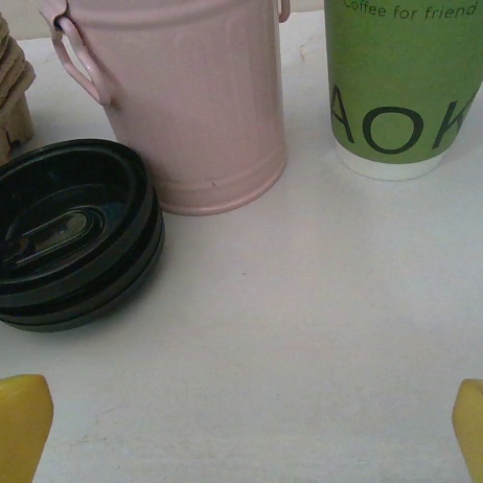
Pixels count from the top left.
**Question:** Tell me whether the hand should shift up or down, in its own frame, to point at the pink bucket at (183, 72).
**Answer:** up

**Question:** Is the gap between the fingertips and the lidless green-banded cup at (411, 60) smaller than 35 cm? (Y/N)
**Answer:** Y

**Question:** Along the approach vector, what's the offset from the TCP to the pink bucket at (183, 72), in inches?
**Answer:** around 4.0 in

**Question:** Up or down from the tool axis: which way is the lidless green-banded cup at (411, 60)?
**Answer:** up

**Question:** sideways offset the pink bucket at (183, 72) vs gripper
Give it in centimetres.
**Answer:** left by 2.7 cm

